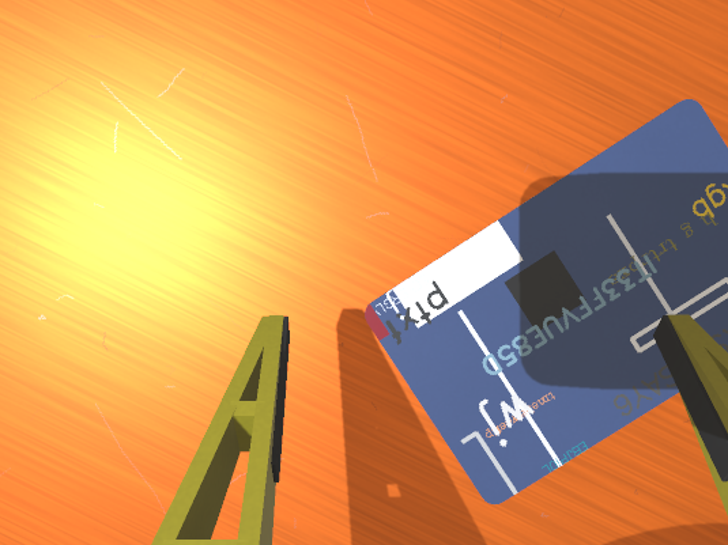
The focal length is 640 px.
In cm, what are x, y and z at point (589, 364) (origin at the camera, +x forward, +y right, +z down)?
(14.3, 5.0, 2.1)

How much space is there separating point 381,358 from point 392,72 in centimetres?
6.3

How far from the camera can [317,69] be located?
0.458 feet

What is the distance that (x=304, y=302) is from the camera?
5.58 inches

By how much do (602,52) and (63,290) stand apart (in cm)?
13.0

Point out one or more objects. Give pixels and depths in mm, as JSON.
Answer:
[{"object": "card", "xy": [583, 301], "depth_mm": 142}]

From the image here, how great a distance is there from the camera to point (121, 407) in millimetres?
142

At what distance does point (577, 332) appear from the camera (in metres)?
0.14

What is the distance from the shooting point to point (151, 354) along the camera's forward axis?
0.14m

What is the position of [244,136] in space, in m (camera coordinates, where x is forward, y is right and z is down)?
(0.140, -0.026, -0.030)

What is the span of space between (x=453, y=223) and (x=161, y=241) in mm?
65

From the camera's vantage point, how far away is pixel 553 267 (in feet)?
0.46

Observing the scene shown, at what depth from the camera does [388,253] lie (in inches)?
5.57

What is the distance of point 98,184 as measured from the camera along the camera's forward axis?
0.14m

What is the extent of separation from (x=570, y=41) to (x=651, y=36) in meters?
0.02
